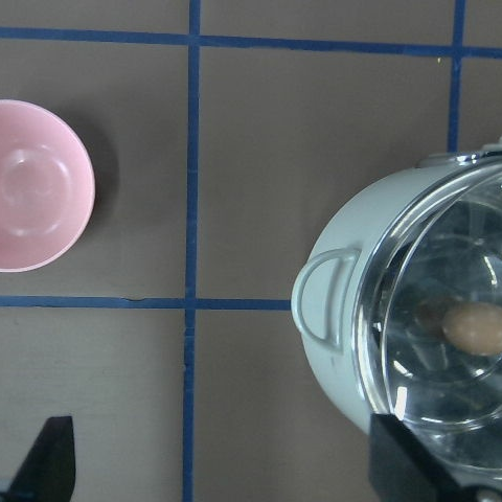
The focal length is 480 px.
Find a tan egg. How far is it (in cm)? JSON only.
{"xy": [476, 326], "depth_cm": 38.6}
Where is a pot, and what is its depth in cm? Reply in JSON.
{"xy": [409, 256], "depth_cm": 31.5}
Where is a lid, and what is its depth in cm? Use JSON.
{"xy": [446, 340], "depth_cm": 39.4}
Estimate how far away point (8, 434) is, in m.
0.459
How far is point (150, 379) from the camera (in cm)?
45.2
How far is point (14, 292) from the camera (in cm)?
45.1
